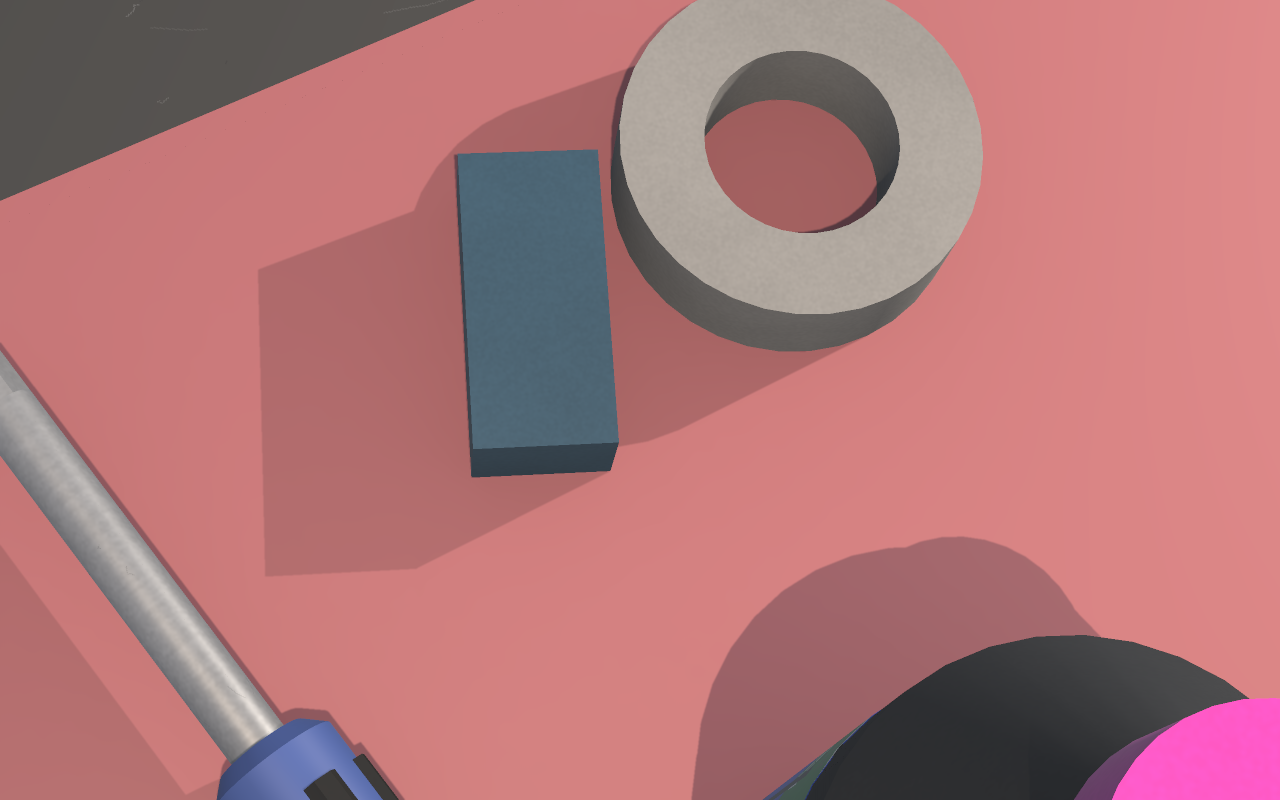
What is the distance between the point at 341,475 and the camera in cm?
34.5

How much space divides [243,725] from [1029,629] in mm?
126

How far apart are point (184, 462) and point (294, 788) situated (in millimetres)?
62

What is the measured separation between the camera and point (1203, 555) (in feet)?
1.16

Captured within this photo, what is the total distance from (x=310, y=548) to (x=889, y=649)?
3.69 inches

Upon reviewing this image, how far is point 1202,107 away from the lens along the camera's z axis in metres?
0.38

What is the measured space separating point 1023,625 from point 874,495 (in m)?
0.03

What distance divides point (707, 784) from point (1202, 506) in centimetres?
9.5

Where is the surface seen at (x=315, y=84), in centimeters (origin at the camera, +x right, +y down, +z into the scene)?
(-5.5, -5.3, 36.4)

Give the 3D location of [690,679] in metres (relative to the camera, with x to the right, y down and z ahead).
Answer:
(0.008, 0.044, 0.340)

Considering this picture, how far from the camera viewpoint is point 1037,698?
0.21 m

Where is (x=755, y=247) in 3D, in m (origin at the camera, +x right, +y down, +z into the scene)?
(0.018, -0.024, 0.342)

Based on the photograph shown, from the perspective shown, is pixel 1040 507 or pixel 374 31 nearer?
pixel 1040 507

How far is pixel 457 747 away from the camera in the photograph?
1.095 ft

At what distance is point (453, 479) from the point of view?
34.6 cm

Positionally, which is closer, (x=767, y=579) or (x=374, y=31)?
(x=767, y=579)

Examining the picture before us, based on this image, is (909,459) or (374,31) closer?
(909,459)

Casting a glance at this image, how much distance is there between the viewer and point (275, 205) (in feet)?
1.17

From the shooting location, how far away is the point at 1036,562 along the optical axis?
0.35 meters

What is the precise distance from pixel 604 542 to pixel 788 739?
0.04 meters

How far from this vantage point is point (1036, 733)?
0.659 feet
